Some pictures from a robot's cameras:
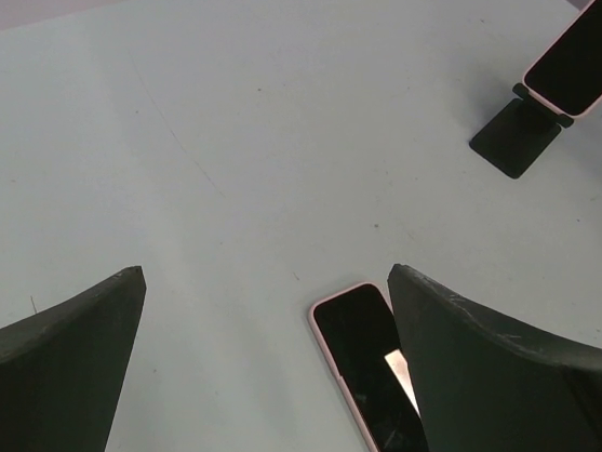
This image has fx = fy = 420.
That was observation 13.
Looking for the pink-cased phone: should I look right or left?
right
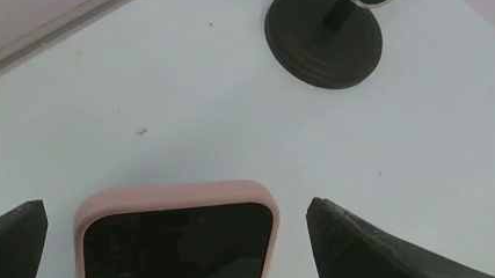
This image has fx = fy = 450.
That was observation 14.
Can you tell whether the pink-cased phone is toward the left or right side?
left
